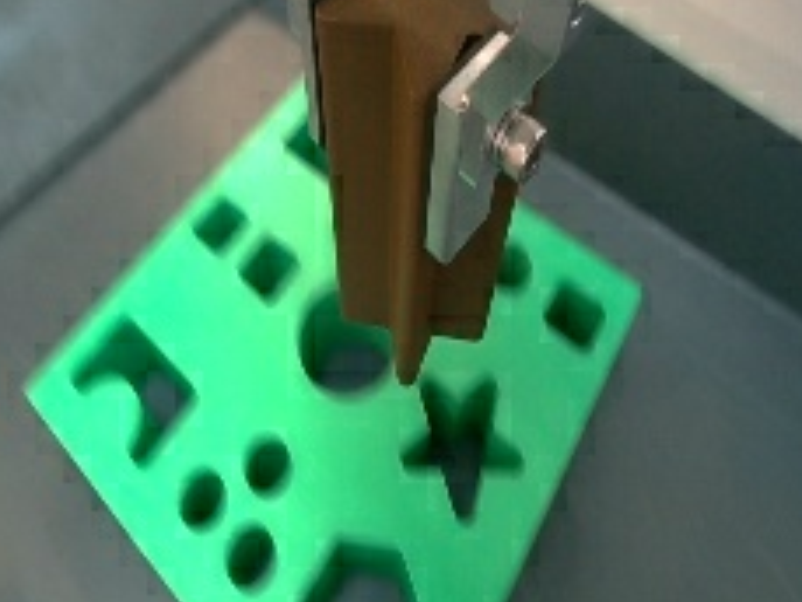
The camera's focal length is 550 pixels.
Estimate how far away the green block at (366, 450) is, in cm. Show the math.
Real span: about 23.6 cm
Edges: (98, 308), (531, 538)
Span in the image = sqrt((531 - 98)^2 + (538 - 308)^2) = 490 px
Distance from the camera = focal length * real span / span in the image = 550 * 23.6 / 490 = 26.5 cm
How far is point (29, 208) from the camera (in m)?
0.40
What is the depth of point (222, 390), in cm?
27.2
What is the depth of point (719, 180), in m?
0.32
